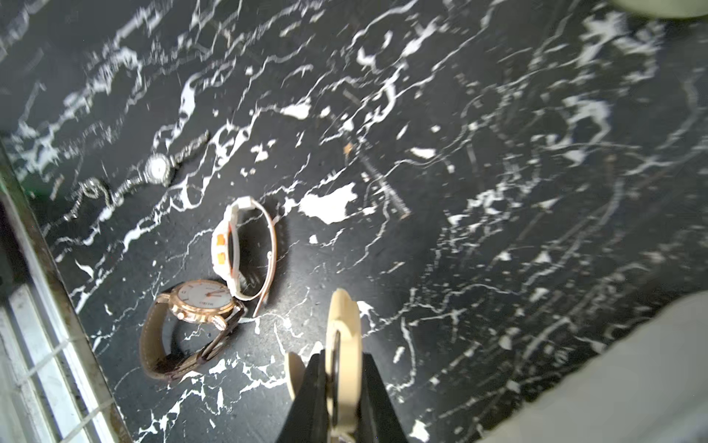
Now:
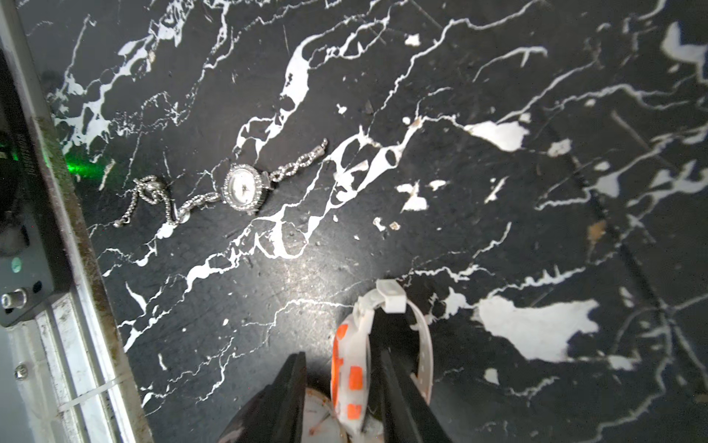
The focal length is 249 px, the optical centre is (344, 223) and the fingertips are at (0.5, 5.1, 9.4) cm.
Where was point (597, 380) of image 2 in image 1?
[360, 223]
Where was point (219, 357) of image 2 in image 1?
[151, 289]
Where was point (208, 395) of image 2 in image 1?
[145, 320]
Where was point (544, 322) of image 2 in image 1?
[333, 201]
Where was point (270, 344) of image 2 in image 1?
[185, 267]
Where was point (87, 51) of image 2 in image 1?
[37, 104]
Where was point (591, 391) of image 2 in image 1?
[359, 230]
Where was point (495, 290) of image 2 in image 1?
[307, 191]
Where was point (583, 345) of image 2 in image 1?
[351, 207]
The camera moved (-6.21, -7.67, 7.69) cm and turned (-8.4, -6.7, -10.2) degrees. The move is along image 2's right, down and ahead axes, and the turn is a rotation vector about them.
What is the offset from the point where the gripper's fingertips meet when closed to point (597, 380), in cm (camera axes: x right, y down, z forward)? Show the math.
In image 1: (360, 223)
Lens distortion: small
Without the rotation = (360, 223) rotated by (8.4, 6.7, 10.2) degrees = (393, 192)
Shift in x = 393 - 597 = -204 px
Pixels from centre = 393 - 344 = 49 px
Depth = (focal length · move right - pixels from centre · move ahead) / shift = (249 · (-6.21) - 49 · 7.69) / (-204) = (-1546.29 - 376.81) / (-204) = -1923.1 / (-204) = 9.4 cm
Right of the camera ≈ 9.6 cm
Down from the camera ≈ 5.6 cm
Offset = (right, down, depth) - fingertips = (9.6, 5.6, 9.4) - (0.5, 5.1, 9.4) = (9.1, 0.5, 0.0) cm
Between the fingers? no
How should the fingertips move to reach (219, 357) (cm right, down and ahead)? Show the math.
In image 1: (151, 289)
Lens distortion: small
Without the rotation = (151, 289) rotated by (8.4, 6.7, 10.2) degrees = (192, 219)
Shift in y = 219 - 357 = -138 px
Pixels from centre = 219 - 223 = -4 px
Depth = (focal length · move down - pixels from centre · move ahead) / shift = (249 · (-7.67) - (-4) · 7.69) / (-138) = (-1909.83 - (-30.76)) / (-138) = -1879.07 / (-138) = 13.6 cm
Right of the camera ≈ -6.9 cm
Down from the camera ≈ 6.8 cm
Offset = (right, down, depth) - fingertips = (-6.9, 6.8, 13.6) - (0.5, 5.1, 9.4) = (-7.4, 1.7, 4.2) cm
Between the fingers? no
